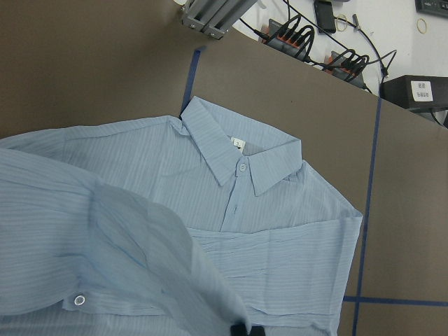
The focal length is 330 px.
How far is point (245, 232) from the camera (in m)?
0.503
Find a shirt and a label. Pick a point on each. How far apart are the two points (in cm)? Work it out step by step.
Shirt: at (277, 230), depth ≈ 52.9 cm
Label: at (422, 92), depth ≈ 79.9 cm
Gap in the image plane ≈ 49.4 cm
Depth gap = 79.9 − 52.9 = 27.0 cm
Distance = √(gap in the image plane² + depth gap²) = √(49.4² + 27.0²) = 56.3 cm
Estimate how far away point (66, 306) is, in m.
0.376
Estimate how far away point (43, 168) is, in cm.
33.6
